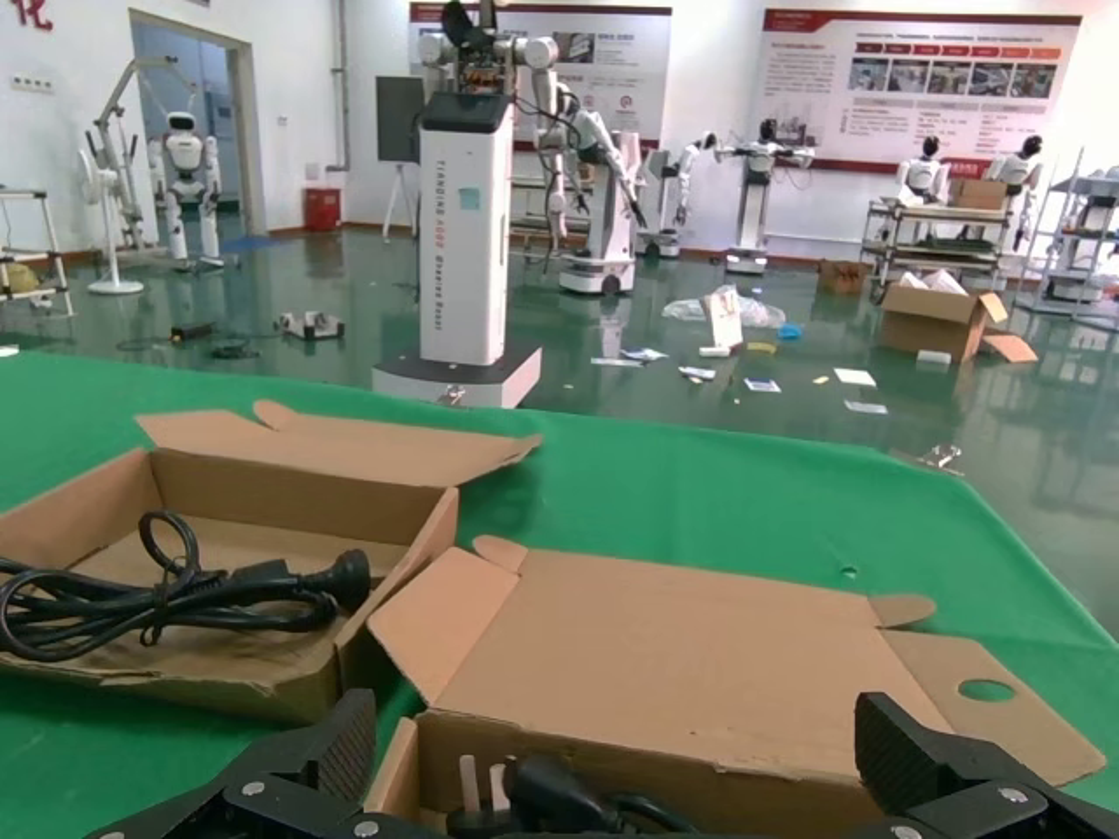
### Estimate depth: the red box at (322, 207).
approximately 710.7 centimetres

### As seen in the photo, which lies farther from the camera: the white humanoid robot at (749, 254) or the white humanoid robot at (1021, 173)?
the white humanoid robot at (749, 254)

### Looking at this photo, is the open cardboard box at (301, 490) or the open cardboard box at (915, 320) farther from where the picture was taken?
the open cardboard box at (915, 320)

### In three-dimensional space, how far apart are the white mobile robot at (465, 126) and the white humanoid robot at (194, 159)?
approximately 376.8 centimetres

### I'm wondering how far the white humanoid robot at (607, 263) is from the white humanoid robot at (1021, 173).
approximately 351.8 centimetres

